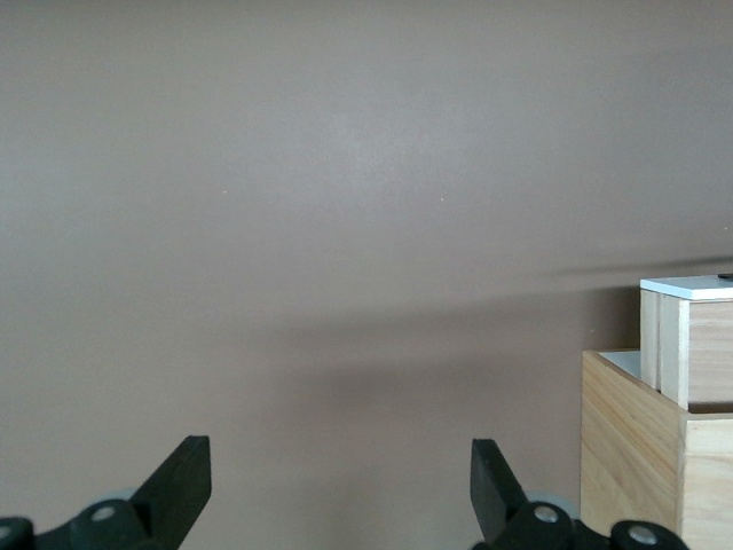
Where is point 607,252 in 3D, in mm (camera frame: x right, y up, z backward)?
(299, 34, -555)

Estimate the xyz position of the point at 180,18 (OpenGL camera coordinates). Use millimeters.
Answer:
(-227, 312, -526)

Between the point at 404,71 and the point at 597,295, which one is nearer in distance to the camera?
the point at 404,71

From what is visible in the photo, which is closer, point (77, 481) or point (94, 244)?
point (94, 244)

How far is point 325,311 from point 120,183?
12.07 inches

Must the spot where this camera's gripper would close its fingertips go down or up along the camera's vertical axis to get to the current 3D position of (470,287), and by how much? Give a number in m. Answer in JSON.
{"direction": "up", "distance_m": 0.053}

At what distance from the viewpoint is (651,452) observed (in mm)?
428

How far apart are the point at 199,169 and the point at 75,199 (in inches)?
6.70

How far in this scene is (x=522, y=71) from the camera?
0.52m

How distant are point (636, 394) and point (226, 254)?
0.50 meters

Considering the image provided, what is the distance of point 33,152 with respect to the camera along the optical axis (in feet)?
1.83

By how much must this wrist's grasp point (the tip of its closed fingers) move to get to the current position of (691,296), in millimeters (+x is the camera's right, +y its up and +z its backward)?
(290, 48, -218)

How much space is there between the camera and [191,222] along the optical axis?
565 millimetres

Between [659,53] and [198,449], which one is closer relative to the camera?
[198,449]

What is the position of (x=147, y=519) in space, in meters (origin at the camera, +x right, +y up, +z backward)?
(-0.058, -0.062, -0.114)

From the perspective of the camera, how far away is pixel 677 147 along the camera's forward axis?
0.53 meters

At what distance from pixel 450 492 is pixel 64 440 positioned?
21.48 inches

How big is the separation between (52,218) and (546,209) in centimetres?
63.2

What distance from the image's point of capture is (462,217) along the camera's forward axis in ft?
1.81

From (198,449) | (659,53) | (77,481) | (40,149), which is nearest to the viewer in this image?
(198,449)

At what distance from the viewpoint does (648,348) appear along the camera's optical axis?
450 mm

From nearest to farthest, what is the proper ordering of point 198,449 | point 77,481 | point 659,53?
point 198,449
point 659,53
point 77,481

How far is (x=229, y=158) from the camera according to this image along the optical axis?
551 millimetres

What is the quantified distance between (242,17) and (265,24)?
0.093 ft

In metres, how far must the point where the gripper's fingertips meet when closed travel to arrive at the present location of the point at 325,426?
0.46

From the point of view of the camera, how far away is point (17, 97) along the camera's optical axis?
0.55 metres

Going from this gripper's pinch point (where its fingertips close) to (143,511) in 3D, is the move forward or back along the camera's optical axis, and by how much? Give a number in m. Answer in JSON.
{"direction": "back", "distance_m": 0.050}
